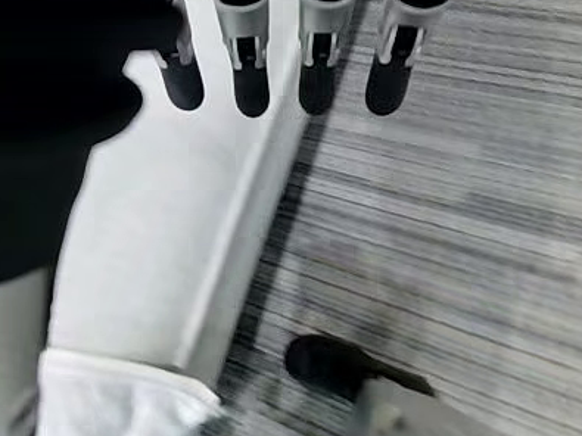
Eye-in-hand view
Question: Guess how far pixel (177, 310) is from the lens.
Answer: 35.3 cm

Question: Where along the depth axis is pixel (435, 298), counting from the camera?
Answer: 57.2 cm

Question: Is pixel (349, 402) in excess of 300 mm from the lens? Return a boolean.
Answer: true

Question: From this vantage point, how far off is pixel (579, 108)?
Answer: 56.6 cm

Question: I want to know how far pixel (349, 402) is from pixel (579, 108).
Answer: 44.3 cm

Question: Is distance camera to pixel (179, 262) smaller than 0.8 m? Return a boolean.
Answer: true

